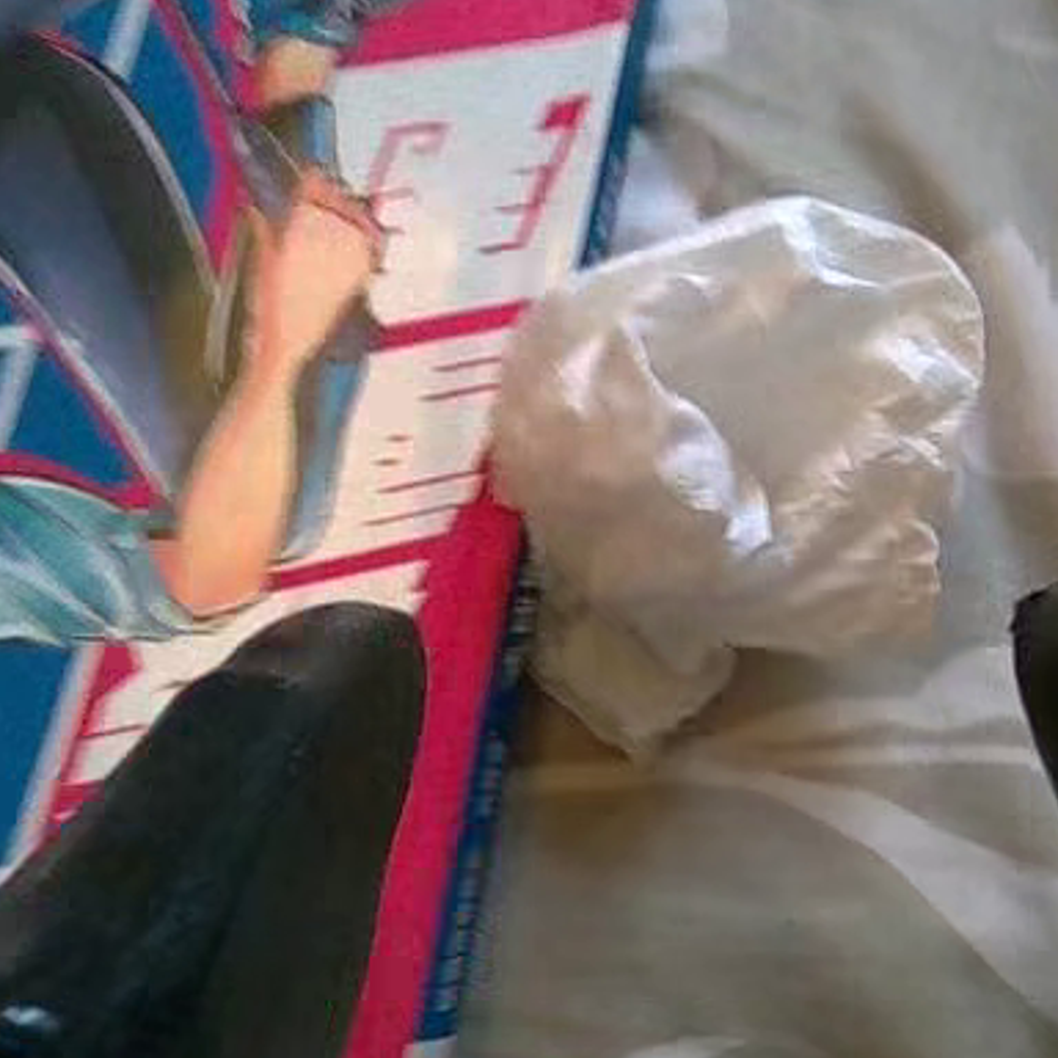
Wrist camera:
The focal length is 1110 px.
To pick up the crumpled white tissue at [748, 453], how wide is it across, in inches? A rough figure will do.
The crumpled white tissue at [748, 453]: about 2 inches.
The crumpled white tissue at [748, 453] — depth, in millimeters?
The crumpled white tissue at [748, 453] sits about 125 millimeters away.
